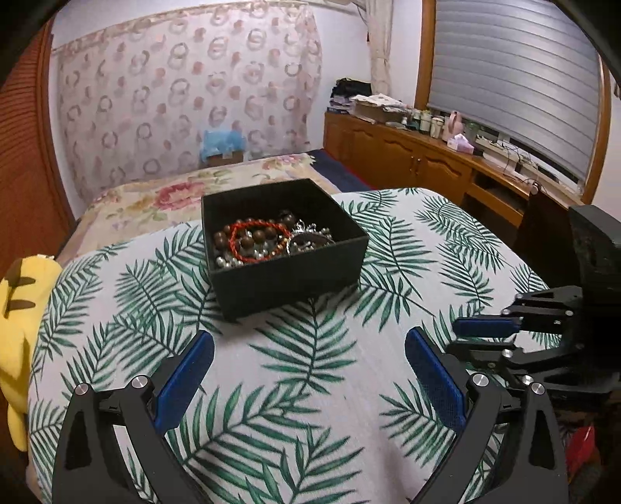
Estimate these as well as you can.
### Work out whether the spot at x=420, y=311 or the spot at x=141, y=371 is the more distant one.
spot at x=420, y=311

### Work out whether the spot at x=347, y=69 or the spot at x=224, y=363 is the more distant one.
spot at x=347, y=69

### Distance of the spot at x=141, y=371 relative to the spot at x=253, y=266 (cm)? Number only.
12.9

